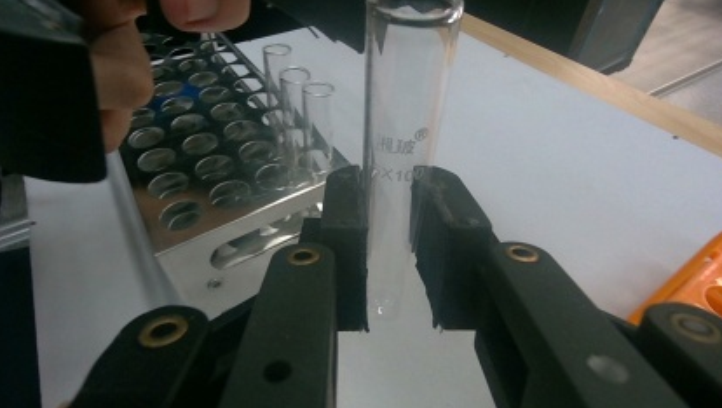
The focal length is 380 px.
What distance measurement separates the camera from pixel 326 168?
0.647 ft

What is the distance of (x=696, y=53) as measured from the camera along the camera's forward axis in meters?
2.043

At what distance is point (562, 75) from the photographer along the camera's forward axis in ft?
1.499

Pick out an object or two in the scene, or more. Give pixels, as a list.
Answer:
- clear glass tube (400, 150)

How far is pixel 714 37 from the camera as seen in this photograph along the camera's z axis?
2204 millimetres

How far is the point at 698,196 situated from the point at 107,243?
0.435m

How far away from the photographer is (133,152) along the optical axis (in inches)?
7.95

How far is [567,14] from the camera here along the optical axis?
1257 millimetres

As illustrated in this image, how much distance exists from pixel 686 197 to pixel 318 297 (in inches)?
13.65

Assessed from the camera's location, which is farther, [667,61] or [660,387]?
[667,61]

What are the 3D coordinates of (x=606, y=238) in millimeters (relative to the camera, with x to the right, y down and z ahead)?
(170, 24, 261)

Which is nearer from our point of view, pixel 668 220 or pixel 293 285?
pixel 293 285

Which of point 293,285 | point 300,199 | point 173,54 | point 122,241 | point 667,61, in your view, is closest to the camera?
point 293,285

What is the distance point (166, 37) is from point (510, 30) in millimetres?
1276

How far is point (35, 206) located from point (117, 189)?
0.179 feet

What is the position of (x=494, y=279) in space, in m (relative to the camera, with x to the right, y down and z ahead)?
(0.025, 0.014, 0.070)

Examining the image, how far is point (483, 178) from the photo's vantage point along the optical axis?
0.988 feet

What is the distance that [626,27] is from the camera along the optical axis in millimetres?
1518
